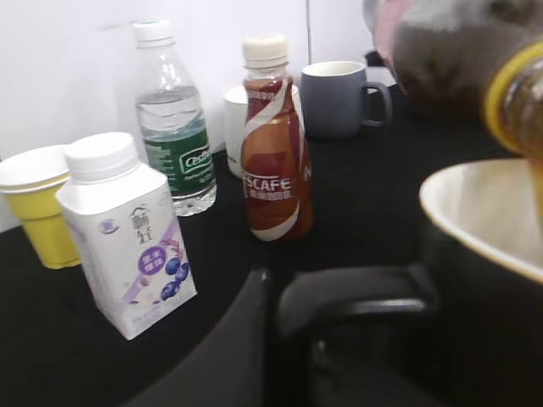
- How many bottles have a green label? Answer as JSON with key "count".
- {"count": 1}
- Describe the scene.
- Several drinks and cups stand on a black surface in front of a pale wall. There are yellow paper cups, a white container with blueberries on it, a clear bottle with a green label, a brown Nescafé bottle and a blue-grey mug. On the right, close to the camera, are a large open cup and part of a container with a yellow rim.
- Find the distance between the grey mug at pixel 335,97 and the camera. Give it in centimetres.
- 50.6 centimeters
- is the yellow cup at pixel 34,204 nearer to camera compared to the white carton at pixel 128,230
Write 1 for yes and 0 for no.
- 0
- the depth at the coffee bottle at pixel 273,144 (centimetres)?
- 30.6 centimeters
